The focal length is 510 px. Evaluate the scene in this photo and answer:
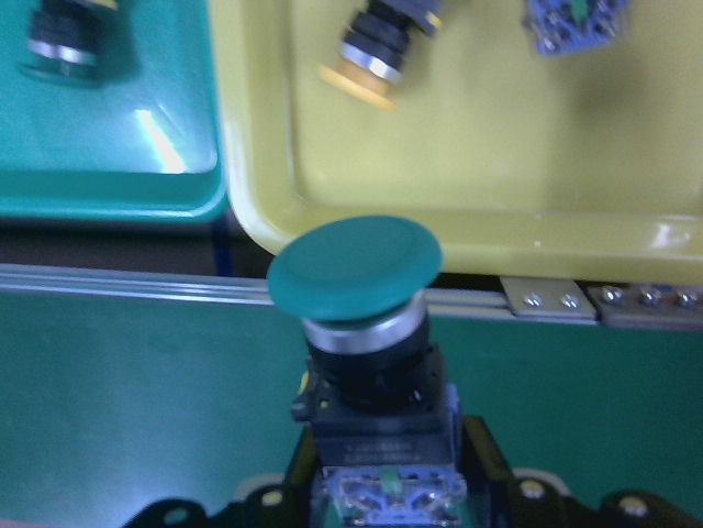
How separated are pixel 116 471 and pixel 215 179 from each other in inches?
6.44

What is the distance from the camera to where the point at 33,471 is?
0.921 ft

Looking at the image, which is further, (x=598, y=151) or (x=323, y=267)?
(x=598, y=151)

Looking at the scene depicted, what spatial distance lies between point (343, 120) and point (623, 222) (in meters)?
0.147

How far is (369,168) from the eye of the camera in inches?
10.33

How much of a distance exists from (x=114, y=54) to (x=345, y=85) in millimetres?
127

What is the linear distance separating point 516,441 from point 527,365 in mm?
39

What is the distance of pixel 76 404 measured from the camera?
25.9 centimetres

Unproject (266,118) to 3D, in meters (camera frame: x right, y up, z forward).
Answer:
(-0.042, 0.069, 0.243)

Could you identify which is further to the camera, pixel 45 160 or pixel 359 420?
pixel 45 160

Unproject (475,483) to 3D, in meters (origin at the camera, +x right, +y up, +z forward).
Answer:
(0.028, -0.050, 0.117)

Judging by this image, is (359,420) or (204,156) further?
(204,156)

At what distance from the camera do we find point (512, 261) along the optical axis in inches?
9.47

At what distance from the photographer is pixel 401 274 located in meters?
0.102

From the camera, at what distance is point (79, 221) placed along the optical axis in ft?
0.983

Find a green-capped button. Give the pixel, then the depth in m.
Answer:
[353, 264], 0.108 m

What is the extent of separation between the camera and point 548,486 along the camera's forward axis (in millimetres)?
110

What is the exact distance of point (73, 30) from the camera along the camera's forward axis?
9.10 inches
